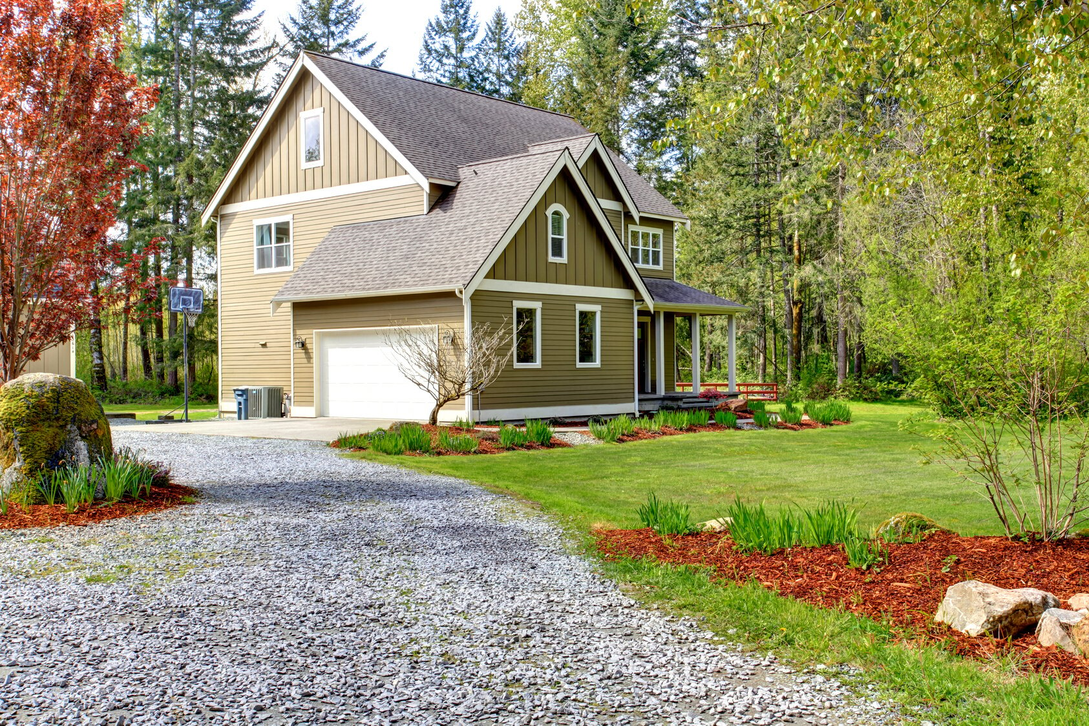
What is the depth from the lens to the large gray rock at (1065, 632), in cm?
459.4
